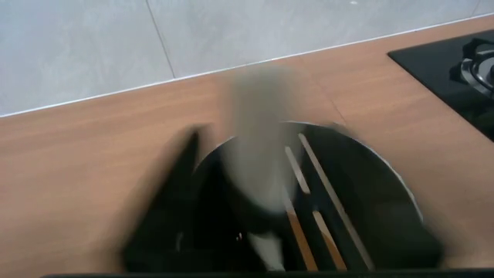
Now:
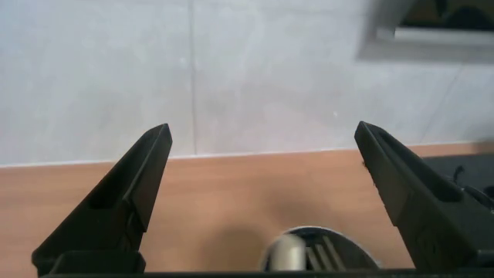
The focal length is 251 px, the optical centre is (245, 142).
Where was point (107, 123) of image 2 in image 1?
[56, 54]
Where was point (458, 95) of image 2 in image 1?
out of view
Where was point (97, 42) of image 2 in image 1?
out of view
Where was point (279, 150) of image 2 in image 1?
[276, 55]
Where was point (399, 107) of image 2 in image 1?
out of view
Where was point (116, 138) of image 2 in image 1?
[76, 73]
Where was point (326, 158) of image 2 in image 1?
[337, 56]
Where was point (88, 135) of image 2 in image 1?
[42, 74]
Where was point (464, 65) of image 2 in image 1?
out of view
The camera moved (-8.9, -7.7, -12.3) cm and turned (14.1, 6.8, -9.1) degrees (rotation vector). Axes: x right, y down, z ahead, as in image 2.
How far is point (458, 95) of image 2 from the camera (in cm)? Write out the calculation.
Match in image 1: out of view, so can't triangulate
Depth by eye: about 81.7 cm
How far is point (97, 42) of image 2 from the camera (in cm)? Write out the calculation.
Match in image 1: out of view, so can't triangulate
Depth by eye: about 53.0 cm
